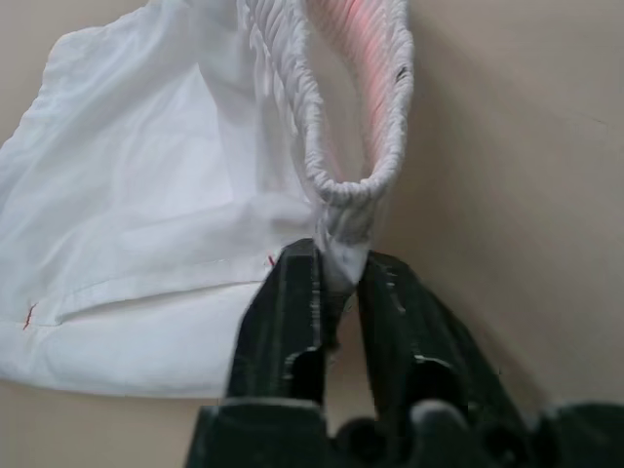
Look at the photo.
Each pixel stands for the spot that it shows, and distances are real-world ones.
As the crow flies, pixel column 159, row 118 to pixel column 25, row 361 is 138 mm.
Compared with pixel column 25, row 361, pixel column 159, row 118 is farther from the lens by 49 mm.
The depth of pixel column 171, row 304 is 149 mm.
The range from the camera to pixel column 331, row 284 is 77 mm.
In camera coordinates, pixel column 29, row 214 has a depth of 217 mm.
